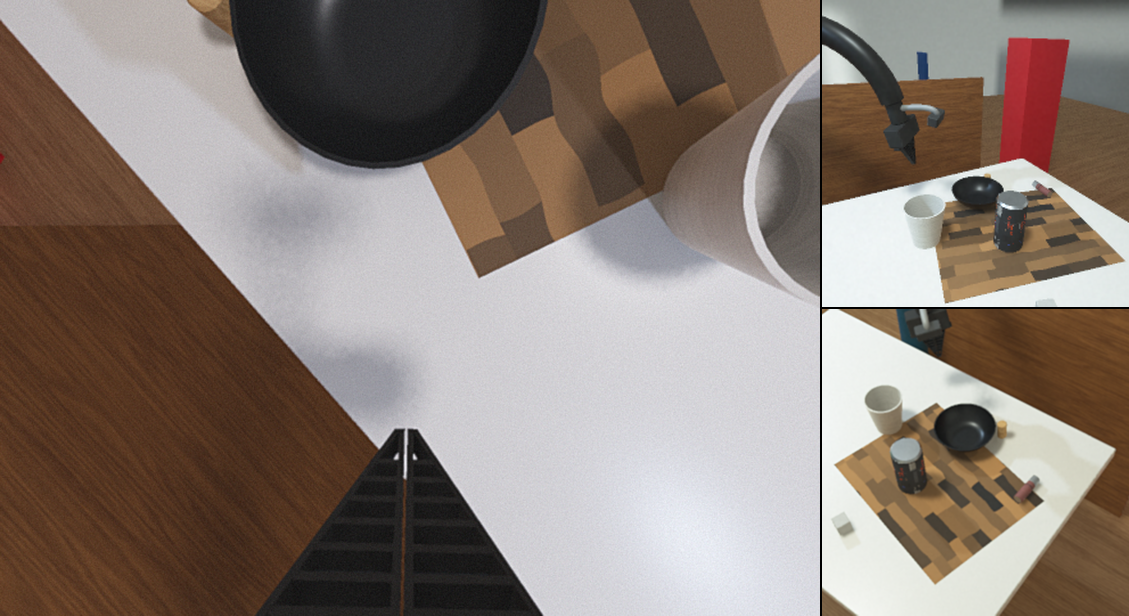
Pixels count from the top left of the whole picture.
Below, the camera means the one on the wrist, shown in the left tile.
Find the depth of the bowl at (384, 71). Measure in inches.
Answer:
8.6in
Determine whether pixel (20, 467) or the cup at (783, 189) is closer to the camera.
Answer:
the cup at (783, 189)
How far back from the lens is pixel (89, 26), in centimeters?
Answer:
24.6cm
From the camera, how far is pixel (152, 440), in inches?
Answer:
20.1in
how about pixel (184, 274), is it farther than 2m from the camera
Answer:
no
